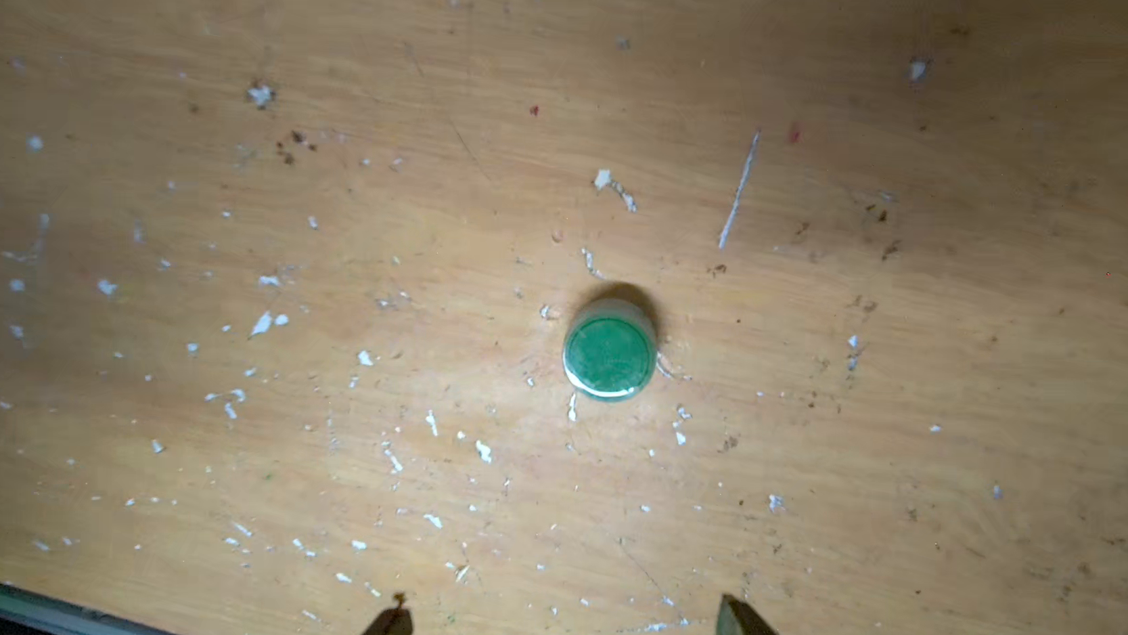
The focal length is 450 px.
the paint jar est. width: 3.1 centimetres
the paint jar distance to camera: 15.3 centimetres
